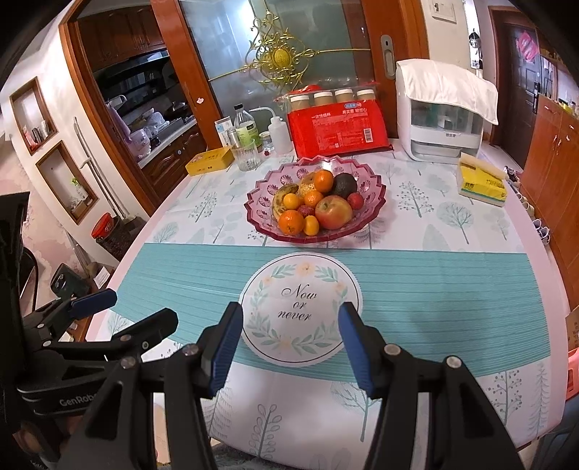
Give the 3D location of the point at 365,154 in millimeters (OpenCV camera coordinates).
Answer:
(229, -289, 603)

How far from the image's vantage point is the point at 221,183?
669 millimetres

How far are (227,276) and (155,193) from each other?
4.208 ft

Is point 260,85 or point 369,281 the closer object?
point 369,281

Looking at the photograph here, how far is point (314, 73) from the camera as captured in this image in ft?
1.88

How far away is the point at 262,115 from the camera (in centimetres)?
69.3

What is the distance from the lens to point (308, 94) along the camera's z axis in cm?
52.5

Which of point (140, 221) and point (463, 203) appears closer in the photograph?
point (463, 203)

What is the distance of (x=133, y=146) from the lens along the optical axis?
3.794ft

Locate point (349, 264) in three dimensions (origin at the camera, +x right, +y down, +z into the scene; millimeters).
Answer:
(102, 27, 375)

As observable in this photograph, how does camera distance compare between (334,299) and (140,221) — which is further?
(140,221)

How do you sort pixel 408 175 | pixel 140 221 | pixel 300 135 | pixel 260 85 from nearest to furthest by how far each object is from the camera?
1. pixel 408 175
2. pixel 300 135
3. pixel 260 85
4. pixel 140 221

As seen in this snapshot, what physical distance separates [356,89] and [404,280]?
55.7 cm

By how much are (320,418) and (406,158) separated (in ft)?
2.17

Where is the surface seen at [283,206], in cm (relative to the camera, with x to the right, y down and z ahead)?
(-1.4, -8.3, 43.5)

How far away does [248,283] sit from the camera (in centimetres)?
39.4

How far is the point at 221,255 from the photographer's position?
0.46 m

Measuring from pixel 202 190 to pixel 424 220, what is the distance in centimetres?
64.8

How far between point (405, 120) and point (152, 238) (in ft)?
2.64

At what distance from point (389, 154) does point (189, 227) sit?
0.62 meters

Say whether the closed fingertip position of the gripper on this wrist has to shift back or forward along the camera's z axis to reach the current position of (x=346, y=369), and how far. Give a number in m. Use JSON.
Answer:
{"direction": "forward", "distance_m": 0.135}

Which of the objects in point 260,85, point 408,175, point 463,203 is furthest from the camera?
point 260,85

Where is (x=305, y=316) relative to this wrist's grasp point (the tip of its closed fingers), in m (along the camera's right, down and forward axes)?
(0.022, 0.069, 0.202)

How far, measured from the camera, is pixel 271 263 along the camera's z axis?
41.4cm

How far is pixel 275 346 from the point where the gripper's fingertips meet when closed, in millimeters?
213

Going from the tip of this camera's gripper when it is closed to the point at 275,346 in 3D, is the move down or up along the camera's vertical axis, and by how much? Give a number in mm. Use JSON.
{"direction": "down", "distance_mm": 110}

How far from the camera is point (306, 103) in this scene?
53.1 centimetres
